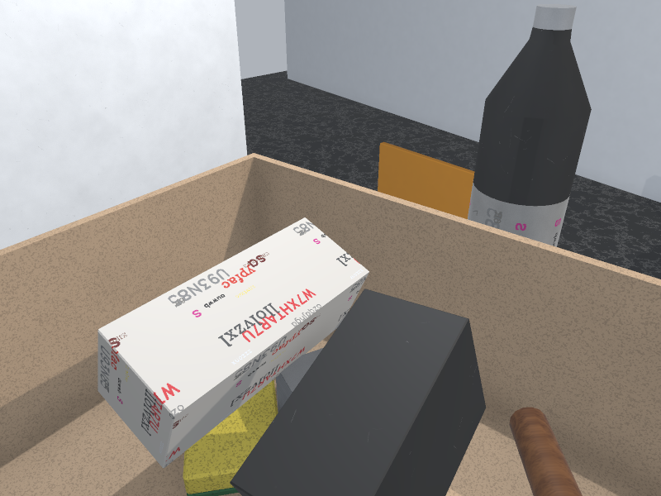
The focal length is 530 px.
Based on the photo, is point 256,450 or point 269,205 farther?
point 269,205

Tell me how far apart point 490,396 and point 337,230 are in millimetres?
199

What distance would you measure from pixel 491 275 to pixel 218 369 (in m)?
0.22

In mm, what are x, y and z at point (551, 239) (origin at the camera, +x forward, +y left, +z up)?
(488, -205, 8)

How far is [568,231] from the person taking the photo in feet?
8.66

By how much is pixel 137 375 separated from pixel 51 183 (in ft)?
1.76

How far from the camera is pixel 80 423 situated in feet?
1.46

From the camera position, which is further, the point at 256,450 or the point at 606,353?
the point at 606,353

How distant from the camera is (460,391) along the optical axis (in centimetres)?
28.8

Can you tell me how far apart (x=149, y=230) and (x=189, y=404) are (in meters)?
0.20

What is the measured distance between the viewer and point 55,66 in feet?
2.23

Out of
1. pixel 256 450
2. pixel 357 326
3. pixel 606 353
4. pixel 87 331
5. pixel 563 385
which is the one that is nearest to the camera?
pixel 256 450

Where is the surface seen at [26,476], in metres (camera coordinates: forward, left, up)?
(0.402, 0.233, -0.175)

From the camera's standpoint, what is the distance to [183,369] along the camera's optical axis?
0.31 metres

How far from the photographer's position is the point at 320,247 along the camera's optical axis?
0.42m

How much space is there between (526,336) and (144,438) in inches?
11.23

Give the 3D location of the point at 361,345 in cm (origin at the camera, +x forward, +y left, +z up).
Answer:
(28.3, -1.7, -5.3)

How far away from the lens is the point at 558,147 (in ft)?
1.43

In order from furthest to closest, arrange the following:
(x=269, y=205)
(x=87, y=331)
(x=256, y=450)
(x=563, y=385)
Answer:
(x=269, y=205), (x=87, y=331), (x=563, y=385), (x=256, y=450)

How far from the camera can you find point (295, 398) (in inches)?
10.67

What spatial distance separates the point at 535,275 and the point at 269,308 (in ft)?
0.63

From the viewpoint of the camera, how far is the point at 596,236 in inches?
102.24

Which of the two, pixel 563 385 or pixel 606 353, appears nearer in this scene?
pixel 606 353
